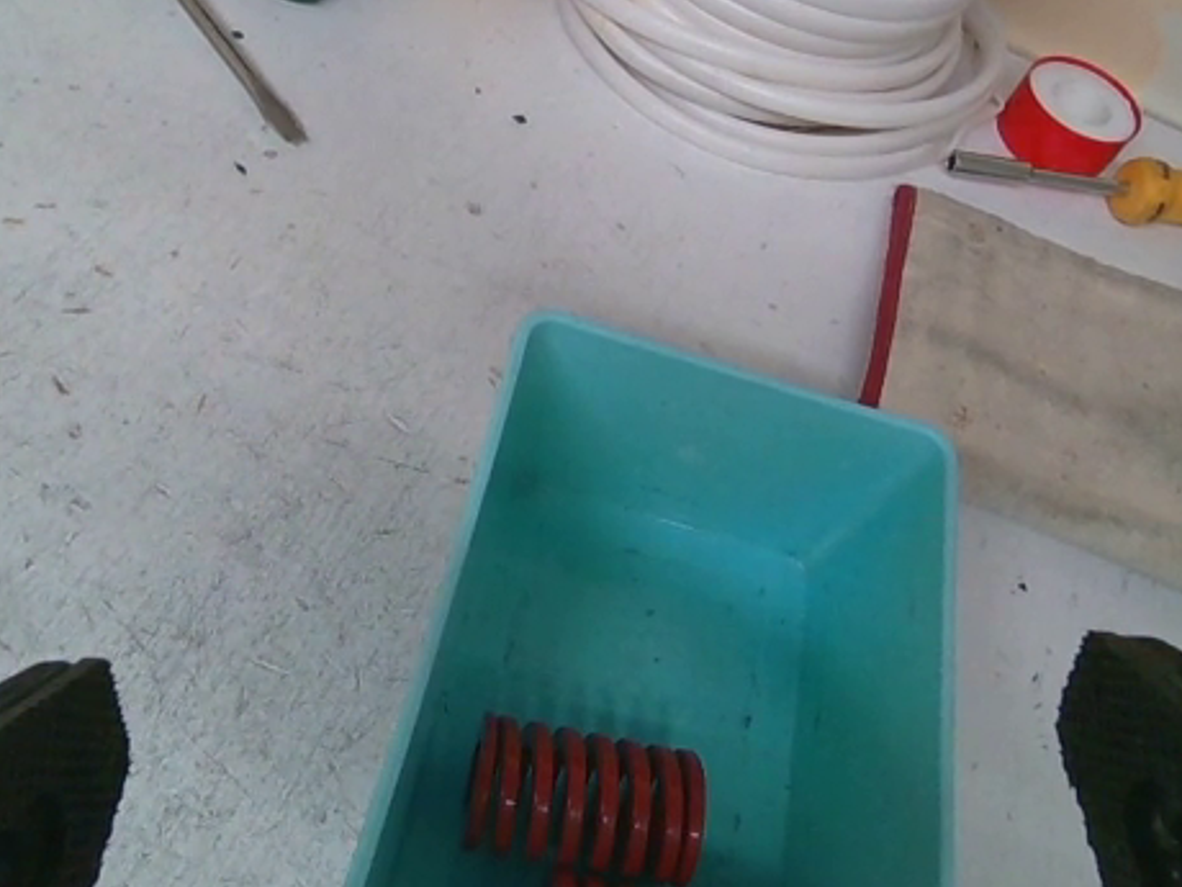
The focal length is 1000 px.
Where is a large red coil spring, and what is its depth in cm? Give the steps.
Location: (620, 808)
Edge pixels: (472, 780), (705, 823)
Apparent span = √((705 − 472)² + (823 − 780)²) = 237 px
Actual span ≈ 5.2 cm
Depth = focal length × actual span / apparent span = 1000 × 5.2 / 237 = 21.9 cm
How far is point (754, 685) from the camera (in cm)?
26.7
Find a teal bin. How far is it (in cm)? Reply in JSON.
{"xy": [707, 561], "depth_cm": 28.3}
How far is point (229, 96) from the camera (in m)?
0.343
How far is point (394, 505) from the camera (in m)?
0.274
